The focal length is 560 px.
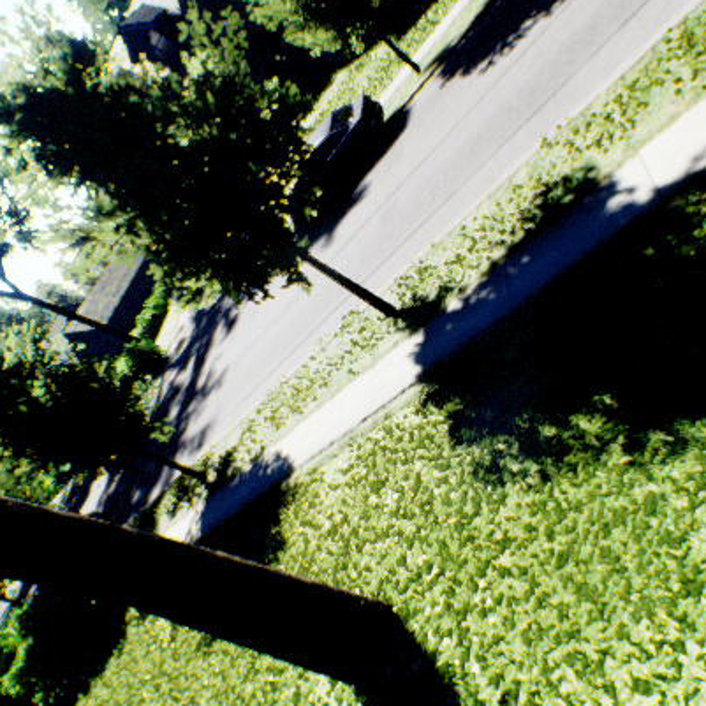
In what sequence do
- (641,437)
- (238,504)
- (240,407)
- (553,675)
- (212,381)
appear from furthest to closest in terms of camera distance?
(212,381) > (240,407) > (238,504) > (641,437) > (553,675)

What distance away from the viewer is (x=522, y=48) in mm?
11874

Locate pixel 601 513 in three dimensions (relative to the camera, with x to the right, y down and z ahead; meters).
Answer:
(2.05, 1.31, 4.52)

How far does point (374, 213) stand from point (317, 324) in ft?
11.0

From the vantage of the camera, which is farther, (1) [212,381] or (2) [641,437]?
(1) [212,381]

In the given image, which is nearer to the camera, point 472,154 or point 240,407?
point 472,154

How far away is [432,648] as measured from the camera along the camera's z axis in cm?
527

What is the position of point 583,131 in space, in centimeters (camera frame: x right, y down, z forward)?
(344, -330, 806)

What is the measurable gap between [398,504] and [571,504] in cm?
278

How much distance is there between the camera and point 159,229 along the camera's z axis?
8759 millimetres

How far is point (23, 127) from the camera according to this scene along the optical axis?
24.0 feet

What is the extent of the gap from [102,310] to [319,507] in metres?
43.2

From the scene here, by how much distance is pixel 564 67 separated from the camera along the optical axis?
32.2 feet

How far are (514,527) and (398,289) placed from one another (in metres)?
6.27

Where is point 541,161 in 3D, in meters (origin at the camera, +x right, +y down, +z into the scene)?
(3.00, -3.05, 8.67)

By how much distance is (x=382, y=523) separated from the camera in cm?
731

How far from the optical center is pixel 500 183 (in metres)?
9.44

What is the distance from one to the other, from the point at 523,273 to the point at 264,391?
9090 mm

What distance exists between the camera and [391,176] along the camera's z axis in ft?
49.5

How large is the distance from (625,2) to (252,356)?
13167mm

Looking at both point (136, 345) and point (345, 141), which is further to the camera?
point (136, 345)

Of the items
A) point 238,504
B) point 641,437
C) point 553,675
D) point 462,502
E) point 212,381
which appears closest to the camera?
point 553,675

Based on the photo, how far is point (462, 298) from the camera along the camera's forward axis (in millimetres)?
8686
